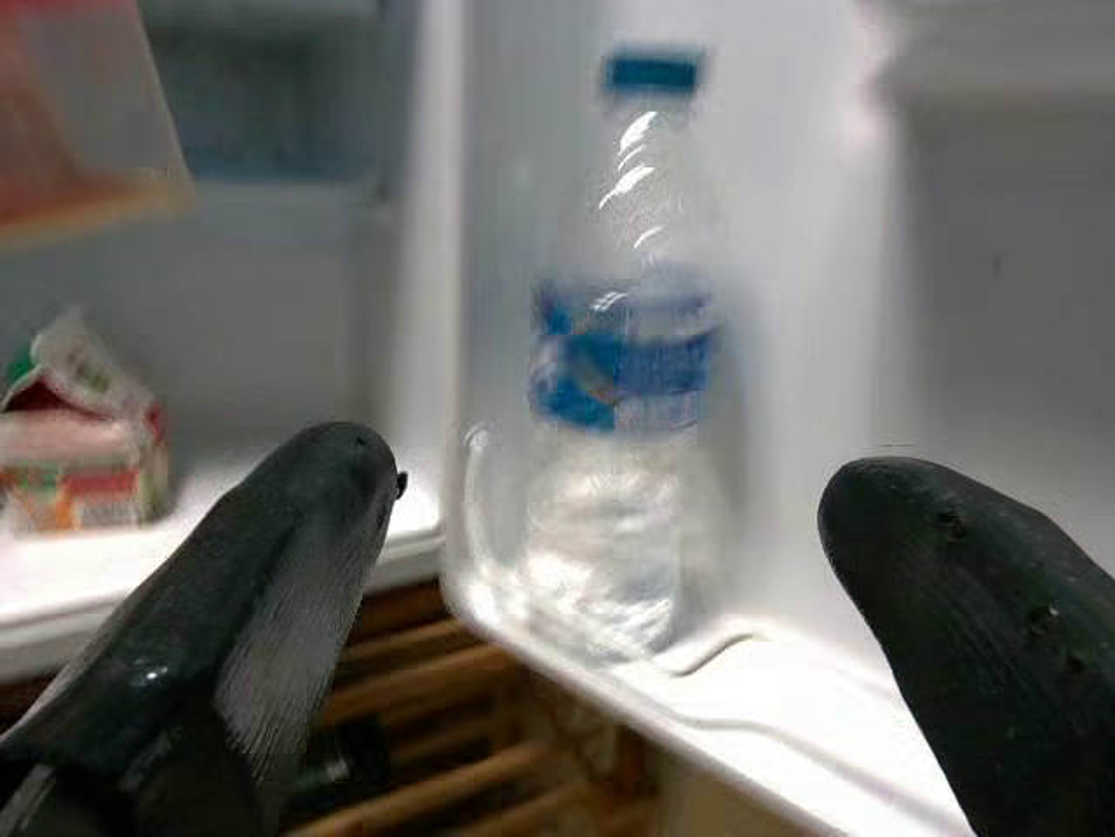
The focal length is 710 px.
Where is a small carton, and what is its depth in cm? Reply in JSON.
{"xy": [82, 445], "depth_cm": 38.0}
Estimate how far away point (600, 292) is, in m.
0.215
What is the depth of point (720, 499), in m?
0.268
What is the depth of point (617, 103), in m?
0.202
